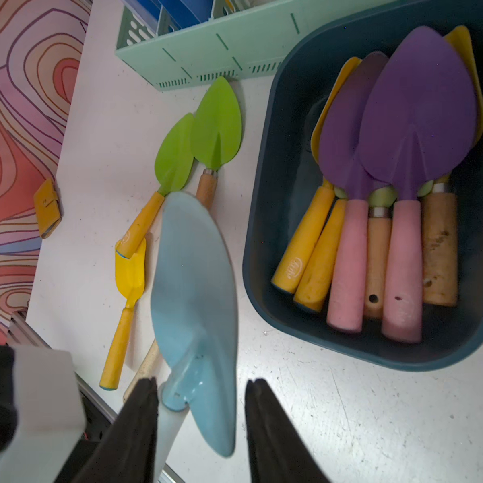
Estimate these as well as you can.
In the picture, would the yellow blade located at [129, 267] be moved right or left to get to the pink handle located at [401, 326]?
A: left
B: right
B: right
which way does the yellow blade located at [129, 267] need to move to get to the purple shovel located at [341, 168]? left or right?
A: right
B: left
A: right
Suppose the yellow blade located at [129, 267] doesn't move. Would the purple shovel located at [341, 168] have to travel farther from the camera or closer to the camera to reach it?
A: closer
B: farther
B: farther
In the image, to move the purple shovel located at [341, 168] to the pink handle located at [401, 326], is the direction down or up?
A: down
B: up
A: down
